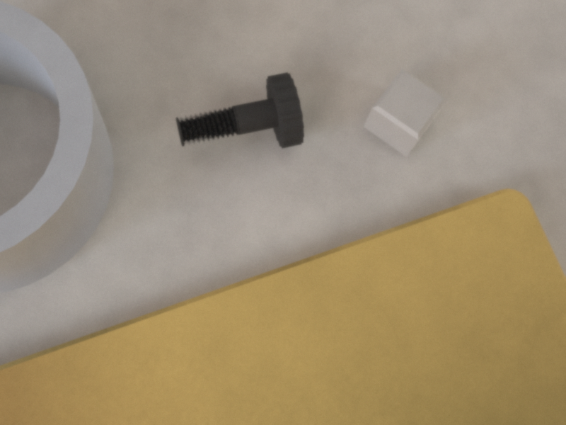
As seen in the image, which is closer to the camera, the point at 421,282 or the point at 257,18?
the point at 421,282

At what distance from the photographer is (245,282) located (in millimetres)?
272

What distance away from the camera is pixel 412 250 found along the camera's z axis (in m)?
0.280

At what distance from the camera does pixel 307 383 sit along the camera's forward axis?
0.862 feet

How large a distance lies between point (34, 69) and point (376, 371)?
6.61 inches

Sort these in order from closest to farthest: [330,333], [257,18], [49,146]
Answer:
[330,333], [49,146], [257,18]

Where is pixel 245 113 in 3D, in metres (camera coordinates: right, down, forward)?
(-0.014, -0.038, 0.281)

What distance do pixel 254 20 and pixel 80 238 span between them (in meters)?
0.119

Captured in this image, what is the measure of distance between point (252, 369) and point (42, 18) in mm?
171

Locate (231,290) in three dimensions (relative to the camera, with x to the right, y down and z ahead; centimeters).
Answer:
(-1.9, 2.9, 27.0)

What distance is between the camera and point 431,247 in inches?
11.04

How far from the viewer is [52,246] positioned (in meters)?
0.255

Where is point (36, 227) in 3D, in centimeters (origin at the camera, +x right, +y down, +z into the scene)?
(-7.9, 0.5, 23.5)

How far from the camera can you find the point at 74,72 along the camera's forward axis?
0.250 m

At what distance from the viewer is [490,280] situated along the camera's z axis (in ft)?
0.914

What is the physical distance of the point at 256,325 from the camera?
267 millimetres

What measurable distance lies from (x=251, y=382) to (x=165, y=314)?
0.130 feet

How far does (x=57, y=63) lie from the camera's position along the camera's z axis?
25.1 cm

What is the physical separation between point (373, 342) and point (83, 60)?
164 mm

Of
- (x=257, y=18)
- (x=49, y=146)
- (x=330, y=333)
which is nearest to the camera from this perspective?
(x=330, y=333)

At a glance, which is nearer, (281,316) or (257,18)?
(281,316)

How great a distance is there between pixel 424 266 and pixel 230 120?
93 millimetres
